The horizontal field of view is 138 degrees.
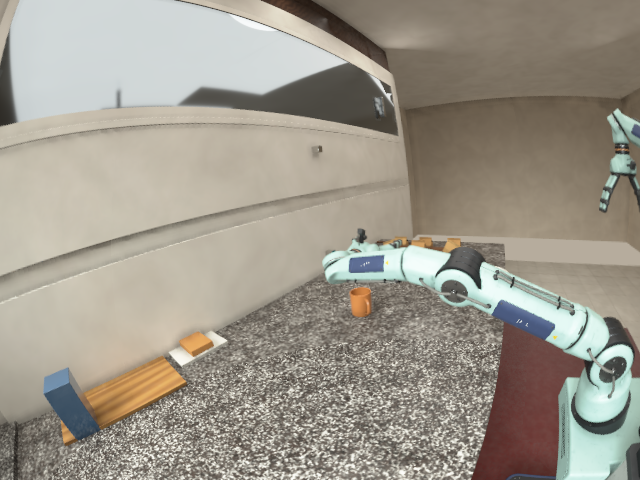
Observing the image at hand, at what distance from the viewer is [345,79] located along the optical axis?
5.955 ft

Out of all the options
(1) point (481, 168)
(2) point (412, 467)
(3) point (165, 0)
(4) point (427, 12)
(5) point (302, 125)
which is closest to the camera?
(2) point (412, 467)

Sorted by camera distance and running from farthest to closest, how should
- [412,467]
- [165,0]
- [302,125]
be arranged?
[302,125] → [165,0] → [412,467]

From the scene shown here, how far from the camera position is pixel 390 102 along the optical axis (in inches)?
98.49

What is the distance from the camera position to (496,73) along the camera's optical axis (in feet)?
9.375

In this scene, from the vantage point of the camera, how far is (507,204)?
460.8 centimetres

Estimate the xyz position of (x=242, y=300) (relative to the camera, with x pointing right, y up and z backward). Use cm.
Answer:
(-36.2, -28.2, -118.5)

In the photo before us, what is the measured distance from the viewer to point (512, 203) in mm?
4532

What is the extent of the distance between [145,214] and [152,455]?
782mm

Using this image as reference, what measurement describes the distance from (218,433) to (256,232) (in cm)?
89.6

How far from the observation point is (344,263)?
692 millimetres

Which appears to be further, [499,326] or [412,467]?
[499,326]

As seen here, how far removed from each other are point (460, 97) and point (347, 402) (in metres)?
5.683

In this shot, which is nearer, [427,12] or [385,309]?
[385,309]

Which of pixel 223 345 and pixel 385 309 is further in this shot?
pixel 385 309

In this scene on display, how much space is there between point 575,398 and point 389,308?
0.826 metres

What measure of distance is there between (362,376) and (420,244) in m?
1.200

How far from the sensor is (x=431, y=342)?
81.0 centimetres

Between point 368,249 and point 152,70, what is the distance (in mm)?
1075

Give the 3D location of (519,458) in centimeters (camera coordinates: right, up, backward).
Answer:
(109.2, -119.6, -80.1)

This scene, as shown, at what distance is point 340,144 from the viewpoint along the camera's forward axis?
5.825ft

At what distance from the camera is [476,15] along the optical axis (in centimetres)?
152.0

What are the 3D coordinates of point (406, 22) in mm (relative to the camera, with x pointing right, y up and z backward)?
(816, 2052, -1829)
